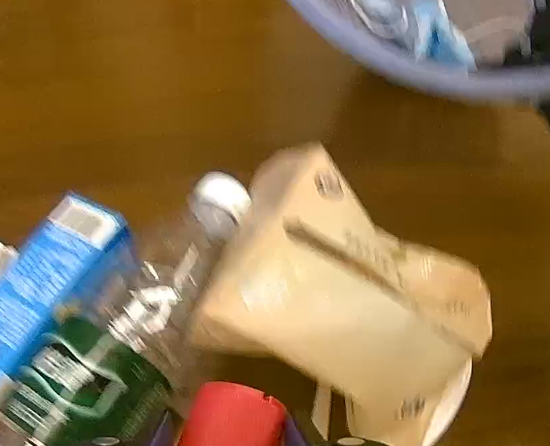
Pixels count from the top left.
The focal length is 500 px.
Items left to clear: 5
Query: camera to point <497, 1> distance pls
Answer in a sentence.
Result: I'd estimate 15.2 in.
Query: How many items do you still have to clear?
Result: 5 items
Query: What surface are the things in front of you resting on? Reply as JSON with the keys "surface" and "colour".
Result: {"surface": "smooth wood-like surface", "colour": "brown"}
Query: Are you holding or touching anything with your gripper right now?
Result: It isn't clear that the gripper is holding anything, though a red object shows at the bottom edge where the gripper would be.
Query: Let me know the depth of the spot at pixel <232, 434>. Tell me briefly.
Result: Somewhere near 5.1 in.
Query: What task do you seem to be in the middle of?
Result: It looks like clearing up used packaging, perhaps by putting it into a nearby round bin.
